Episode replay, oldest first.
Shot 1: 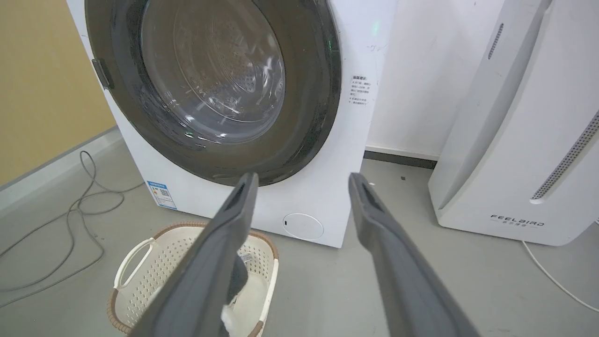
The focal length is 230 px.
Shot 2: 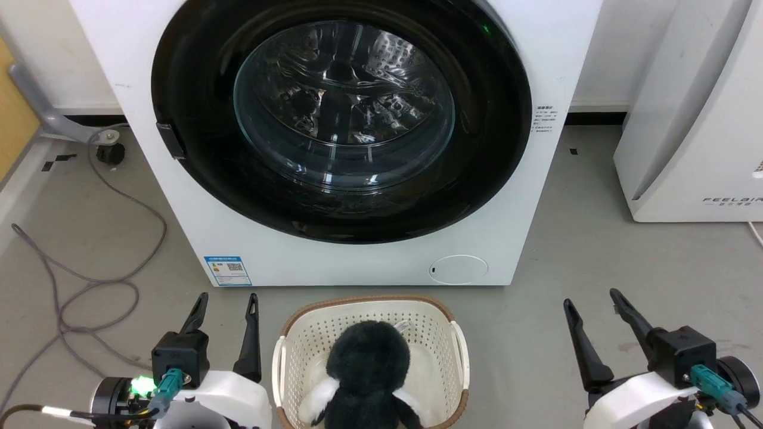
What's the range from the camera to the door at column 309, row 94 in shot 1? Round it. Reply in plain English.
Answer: Roughly 15 inches.
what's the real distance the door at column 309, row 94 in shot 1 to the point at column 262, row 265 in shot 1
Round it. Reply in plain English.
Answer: I'd say 16 inches.
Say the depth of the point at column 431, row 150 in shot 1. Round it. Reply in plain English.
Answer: Roughly 36 inches from the viewpoint.
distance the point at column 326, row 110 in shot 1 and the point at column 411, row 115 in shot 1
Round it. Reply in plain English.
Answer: Around 25 inches.
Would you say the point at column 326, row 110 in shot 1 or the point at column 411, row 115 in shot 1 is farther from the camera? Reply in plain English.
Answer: The point at column 411, row 115 in shot 1 is more distant.
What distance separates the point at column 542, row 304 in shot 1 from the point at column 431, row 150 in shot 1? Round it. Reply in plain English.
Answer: The distance is about 22 inches.
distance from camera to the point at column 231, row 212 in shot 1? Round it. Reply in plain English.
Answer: 3 inches or so.
